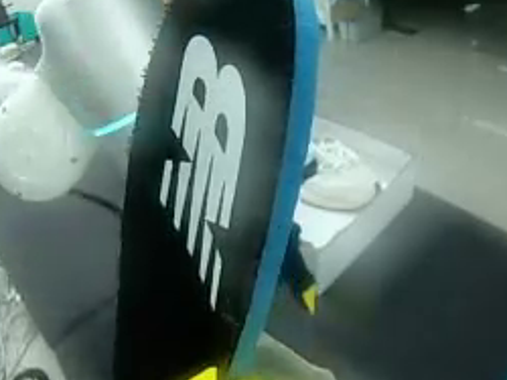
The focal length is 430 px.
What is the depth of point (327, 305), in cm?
63.2
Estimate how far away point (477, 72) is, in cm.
275.4
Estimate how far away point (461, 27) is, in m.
3.426
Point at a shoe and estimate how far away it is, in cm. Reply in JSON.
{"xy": [341, 187], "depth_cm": 75.5}
